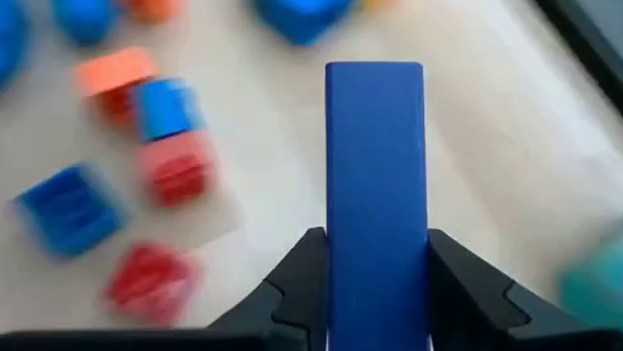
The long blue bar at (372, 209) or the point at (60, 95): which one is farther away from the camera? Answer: the point at (60, 95)
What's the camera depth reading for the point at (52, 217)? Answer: ~19 cm
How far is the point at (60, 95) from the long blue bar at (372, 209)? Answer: ~22 cm
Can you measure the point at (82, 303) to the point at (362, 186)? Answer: ~17 cm
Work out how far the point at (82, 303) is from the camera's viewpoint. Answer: ~20 cm
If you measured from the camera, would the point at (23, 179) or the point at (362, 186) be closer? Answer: the point at (362, 186)
